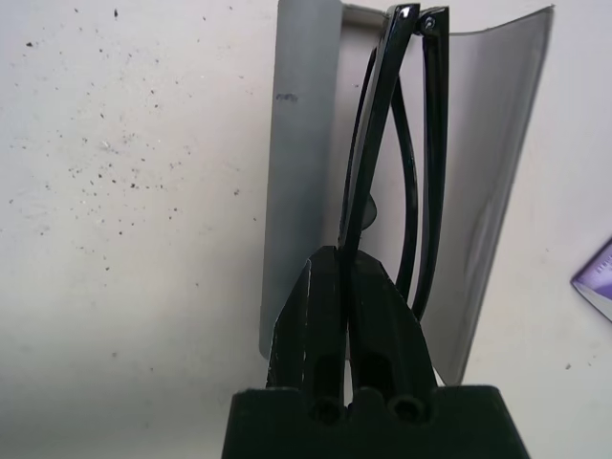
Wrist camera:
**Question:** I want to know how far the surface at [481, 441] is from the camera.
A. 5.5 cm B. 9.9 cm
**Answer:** A. 5.5 cm

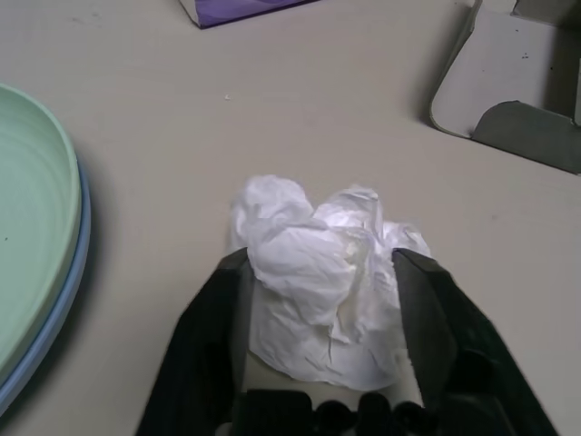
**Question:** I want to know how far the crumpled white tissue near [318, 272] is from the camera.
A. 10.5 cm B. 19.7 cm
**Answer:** A. 10.5 cm

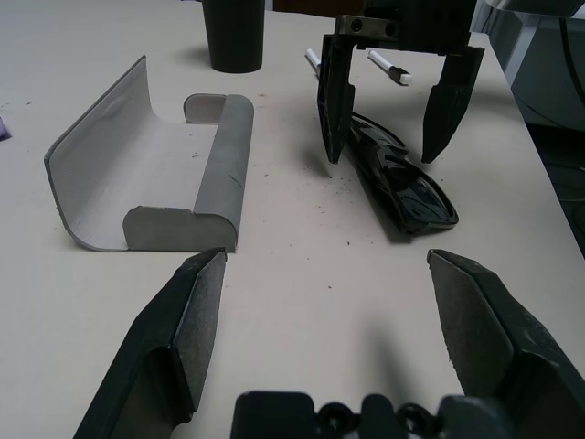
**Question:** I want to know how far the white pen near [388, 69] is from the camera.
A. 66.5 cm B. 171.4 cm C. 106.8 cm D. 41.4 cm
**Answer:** D. 41.4 cm

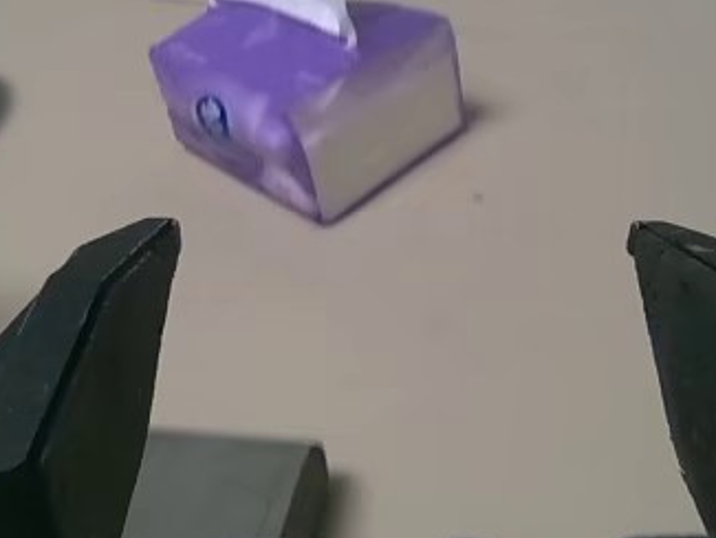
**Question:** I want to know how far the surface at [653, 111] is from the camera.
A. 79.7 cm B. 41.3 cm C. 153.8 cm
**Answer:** B. 41.3 cm

